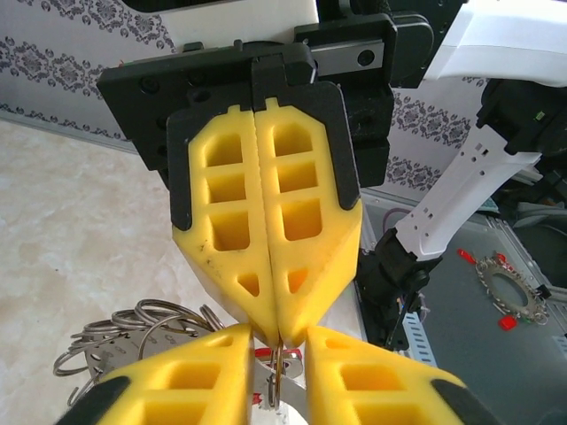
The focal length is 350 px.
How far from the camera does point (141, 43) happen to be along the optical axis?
23.76 inches

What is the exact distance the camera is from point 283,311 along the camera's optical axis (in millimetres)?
83

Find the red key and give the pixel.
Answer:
(288,354)

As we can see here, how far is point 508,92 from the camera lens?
1.138 ft

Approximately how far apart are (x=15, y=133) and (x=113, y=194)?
20.5cm

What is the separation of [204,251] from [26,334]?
413 millimetres

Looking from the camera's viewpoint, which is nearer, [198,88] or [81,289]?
[198,88]

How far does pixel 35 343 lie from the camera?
0.382 m

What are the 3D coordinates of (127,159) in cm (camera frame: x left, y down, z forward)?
(27.5, -10.2, 63.4)

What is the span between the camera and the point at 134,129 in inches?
5.04

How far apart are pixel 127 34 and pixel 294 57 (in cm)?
61.1

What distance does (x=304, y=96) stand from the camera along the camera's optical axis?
101mm

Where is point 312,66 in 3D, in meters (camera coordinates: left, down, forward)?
(-0.010, -0.045, 0.104)

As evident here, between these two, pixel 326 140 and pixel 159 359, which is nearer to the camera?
pixel 159 359

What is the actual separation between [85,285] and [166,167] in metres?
0.379

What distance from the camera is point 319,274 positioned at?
0.281ft

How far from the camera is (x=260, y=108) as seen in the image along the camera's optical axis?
101mm

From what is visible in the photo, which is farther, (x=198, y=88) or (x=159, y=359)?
(x=198, y=88)
